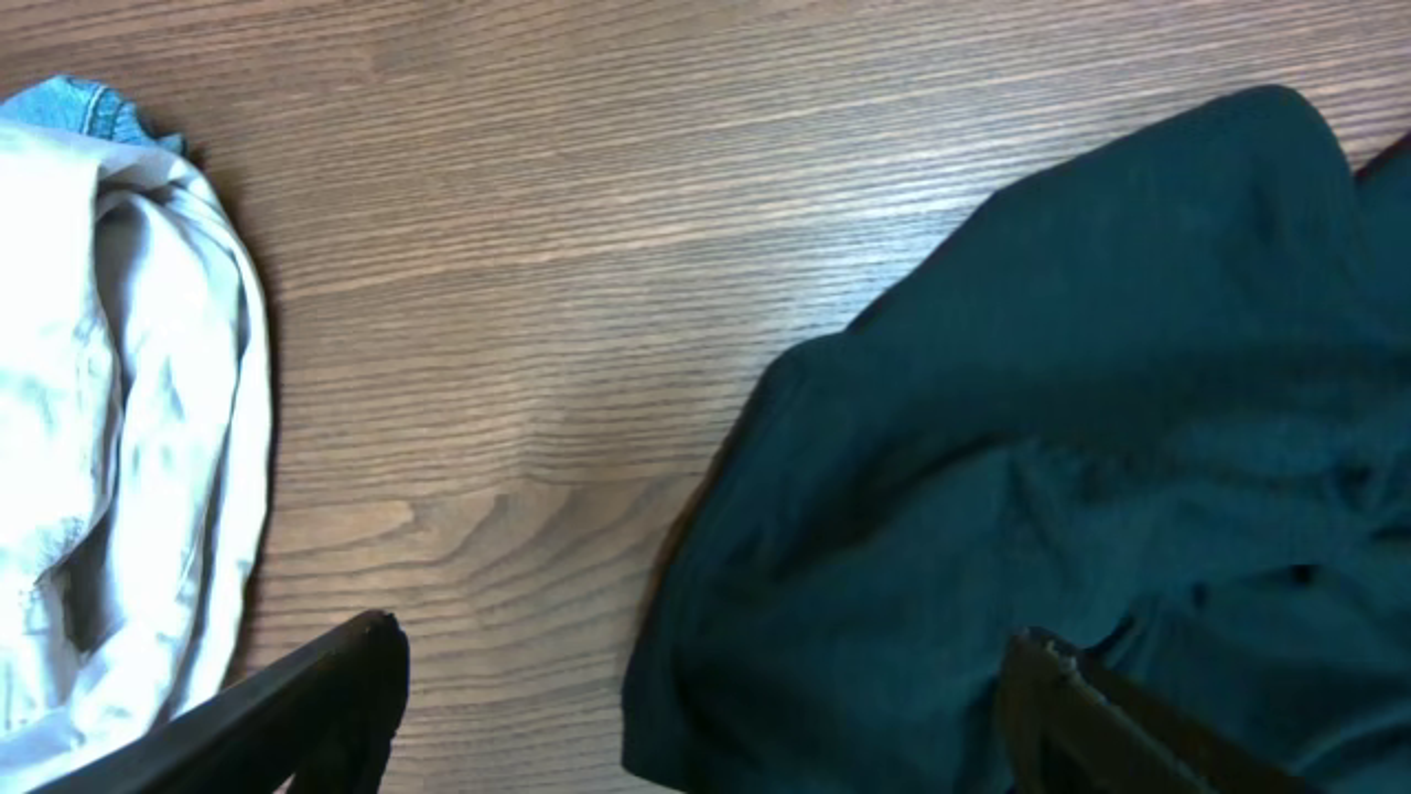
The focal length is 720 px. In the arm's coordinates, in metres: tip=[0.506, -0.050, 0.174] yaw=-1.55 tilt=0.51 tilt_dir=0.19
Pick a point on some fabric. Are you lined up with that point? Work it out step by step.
Fabric: pixel (1085, 448)
Going straight down, the gripper lands at: (747, 513)
Error right in the image: about 0.121 m
Error up in the image: about 0.024 m
Image right, in the arm's axes = (cos(yaw), sin(yaw)) = (cos(-1.55), sin(-1.55)) = (0.021, -1.000)
Image up, in the arm's axes = (-sin(yaw), cos(yaw)) = (1.000, 0.021)
Move = error right * image right + error up * image up = 0.121 * (0.021, -1.000) + 0.024 * (1.000, 0.021) = (0.027, -0.120) m
Target = tip + move = (0.506, -0.050) + (0.027, -0.120) = (0.533, -0.170) m
Length of the move = sqrt(0.027^2 + (-0.120)^2) = 0.123 m
Lined up (within 0.02 m)? 0.123 >= 0.02, so no
